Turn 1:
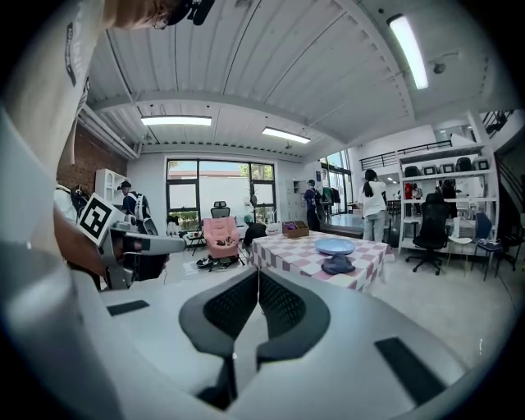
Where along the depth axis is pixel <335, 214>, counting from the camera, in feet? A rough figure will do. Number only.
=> 19
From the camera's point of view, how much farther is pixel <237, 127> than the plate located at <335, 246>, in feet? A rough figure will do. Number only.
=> 6
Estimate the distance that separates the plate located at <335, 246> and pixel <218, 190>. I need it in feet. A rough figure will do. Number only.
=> 12
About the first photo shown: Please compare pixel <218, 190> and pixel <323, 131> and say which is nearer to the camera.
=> pixel <323, 131>
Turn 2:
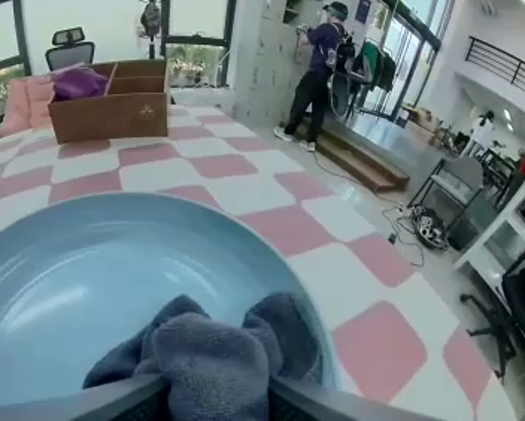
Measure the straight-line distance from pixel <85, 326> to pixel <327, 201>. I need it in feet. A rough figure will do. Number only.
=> 1
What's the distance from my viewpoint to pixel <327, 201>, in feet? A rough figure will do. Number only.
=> 1
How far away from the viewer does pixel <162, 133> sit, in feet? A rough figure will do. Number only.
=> 1
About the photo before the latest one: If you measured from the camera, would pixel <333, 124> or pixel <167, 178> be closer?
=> pixel <333, 124>
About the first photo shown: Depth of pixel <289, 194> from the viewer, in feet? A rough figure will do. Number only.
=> 13
